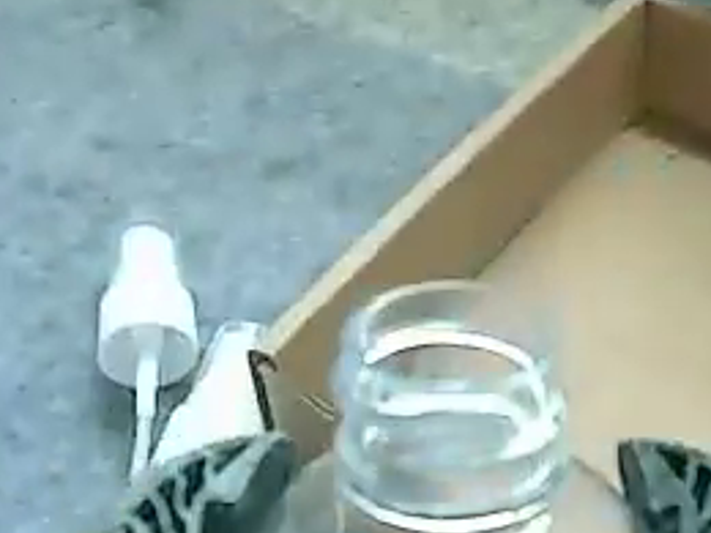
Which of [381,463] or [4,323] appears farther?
[4,323]

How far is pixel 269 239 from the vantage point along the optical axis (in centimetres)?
33.2

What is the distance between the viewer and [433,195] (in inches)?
10.91

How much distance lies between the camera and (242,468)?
11.8 centimetres

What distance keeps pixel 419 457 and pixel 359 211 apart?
231 mm

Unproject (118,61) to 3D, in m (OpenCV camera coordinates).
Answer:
(-0.072, -0.063, 0.386)

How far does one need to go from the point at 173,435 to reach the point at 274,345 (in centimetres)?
3.7

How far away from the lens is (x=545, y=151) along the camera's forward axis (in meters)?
0.31

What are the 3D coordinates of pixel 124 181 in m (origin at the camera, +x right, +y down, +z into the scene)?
(-0.063, -0.024, 0.350)

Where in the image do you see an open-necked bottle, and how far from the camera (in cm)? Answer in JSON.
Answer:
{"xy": [449, 411], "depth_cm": 10.6}

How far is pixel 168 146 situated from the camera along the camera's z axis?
358 millimetres

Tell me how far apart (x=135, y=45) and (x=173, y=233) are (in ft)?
0.28

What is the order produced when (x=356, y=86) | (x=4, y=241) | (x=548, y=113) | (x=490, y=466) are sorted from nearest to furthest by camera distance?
1. (x=490, y=466)
2. (x=548, y=113)
3. (x=4, y=241)
4. (x=356, y=86)

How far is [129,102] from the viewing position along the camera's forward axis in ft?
1.22

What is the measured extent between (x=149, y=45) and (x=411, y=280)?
150 millimetres

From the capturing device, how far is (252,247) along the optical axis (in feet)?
1.08

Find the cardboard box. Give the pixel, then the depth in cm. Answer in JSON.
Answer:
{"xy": [687, 250], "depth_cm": 31.1}

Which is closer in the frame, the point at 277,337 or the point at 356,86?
the point at 277,337

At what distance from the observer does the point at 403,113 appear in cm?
35.9
